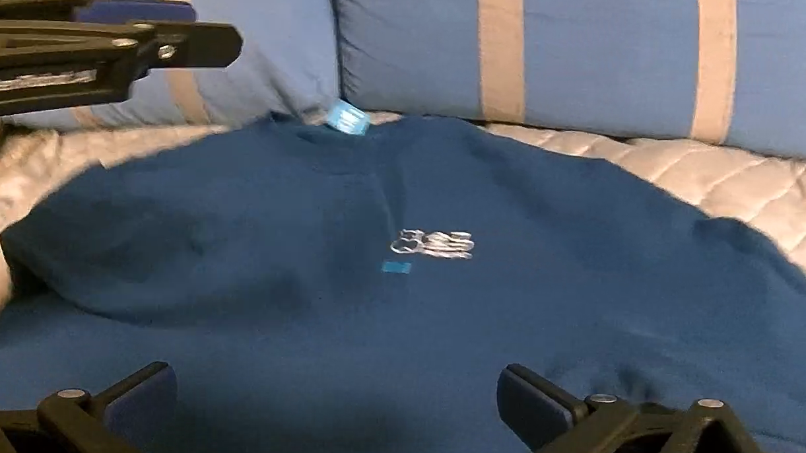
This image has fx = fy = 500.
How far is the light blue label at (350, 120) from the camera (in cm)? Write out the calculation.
Actual size ≈ 4.3 cm
Edges: (329, 109), (366, 129)
Apparent size = √((366 - 329)² + (129 - 109)²) = 42 px
Distance = focal length · actual size / apparent size = 500 · 4.3 / 42 = 51.2 cm
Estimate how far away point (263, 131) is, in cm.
51.5
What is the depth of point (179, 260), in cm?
37.8
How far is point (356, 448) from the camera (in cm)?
23.6
